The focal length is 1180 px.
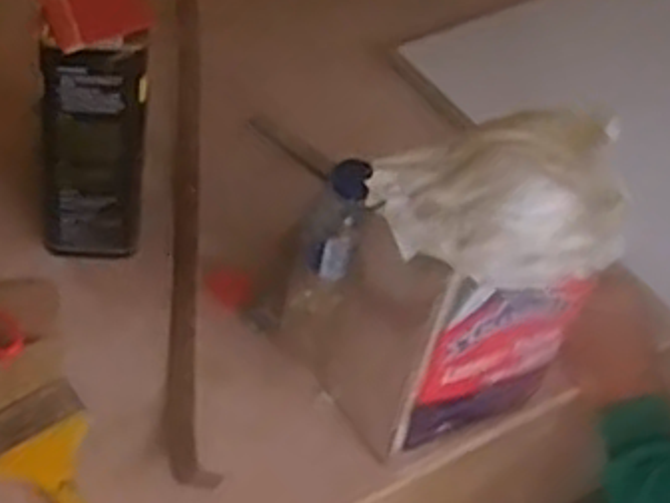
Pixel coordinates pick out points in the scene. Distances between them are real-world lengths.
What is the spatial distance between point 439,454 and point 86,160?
0.380m

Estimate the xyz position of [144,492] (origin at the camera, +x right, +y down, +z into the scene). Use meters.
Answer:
(-0.148, 0.187, 0.901)

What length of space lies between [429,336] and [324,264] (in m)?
0.112

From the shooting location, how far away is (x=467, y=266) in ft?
2.665

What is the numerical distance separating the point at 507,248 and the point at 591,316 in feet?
0.918

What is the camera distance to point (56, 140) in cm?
96.8

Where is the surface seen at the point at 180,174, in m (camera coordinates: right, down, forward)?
(-0.149, -0.073, 1.124)

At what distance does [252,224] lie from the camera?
1.100 metres

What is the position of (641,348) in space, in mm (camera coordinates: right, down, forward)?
(260, 85, 1081)

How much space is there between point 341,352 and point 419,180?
0.193 metres

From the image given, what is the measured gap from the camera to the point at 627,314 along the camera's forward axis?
1.069 metres

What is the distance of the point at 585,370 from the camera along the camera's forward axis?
1079mm

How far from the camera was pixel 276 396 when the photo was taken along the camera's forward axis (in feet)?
3.209

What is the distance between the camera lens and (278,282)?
1.029 m

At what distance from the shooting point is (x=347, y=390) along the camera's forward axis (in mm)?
984

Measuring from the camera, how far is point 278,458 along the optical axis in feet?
3.050
